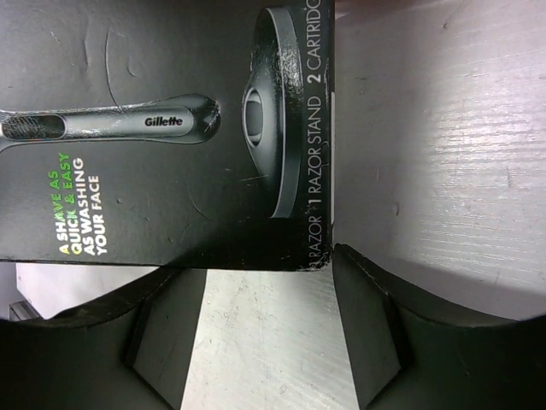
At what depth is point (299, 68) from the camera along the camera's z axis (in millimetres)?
92

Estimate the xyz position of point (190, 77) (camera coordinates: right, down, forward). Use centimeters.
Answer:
(-2.4, -3.8, 9.8)

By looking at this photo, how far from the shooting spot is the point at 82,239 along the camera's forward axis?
110mm

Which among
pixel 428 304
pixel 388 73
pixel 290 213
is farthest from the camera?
pixel 388 73

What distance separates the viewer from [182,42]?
0.319ft

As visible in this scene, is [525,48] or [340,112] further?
[340,112]

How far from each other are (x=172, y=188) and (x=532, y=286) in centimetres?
11.7

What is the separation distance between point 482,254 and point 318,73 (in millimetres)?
82

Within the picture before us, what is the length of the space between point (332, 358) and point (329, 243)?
0.080 metres

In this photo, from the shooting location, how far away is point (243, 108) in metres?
0.098

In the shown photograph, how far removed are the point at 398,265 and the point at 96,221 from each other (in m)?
0.112

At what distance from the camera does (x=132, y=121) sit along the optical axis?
4.03 inches

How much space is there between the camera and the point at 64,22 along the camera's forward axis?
0.335ft

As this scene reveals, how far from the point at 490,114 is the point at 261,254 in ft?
0.287

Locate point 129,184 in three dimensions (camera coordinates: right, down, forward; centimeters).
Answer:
(-4.6, -0.7, 10.6)

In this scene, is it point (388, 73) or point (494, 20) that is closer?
point (494, 20)

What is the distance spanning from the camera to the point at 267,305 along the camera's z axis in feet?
0.601

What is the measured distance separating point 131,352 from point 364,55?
5.26 inches

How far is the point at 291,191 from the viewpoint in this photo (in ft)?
0.329

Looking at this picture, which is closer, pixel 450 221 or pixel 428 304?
pixel 428 304

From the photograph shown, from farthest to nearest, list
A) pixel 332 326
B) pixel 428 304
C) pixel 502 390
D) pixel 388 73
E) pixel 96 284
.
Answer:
pixel 96 284
pixel 332 326
pixel 388 73
pixel 428 304
pixel 502 390

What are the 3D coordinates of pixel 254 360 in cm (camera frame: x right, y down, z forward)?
(-1.1, 9.0, 19.3)

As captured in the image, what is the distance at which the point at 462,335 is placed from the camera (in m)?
0.048
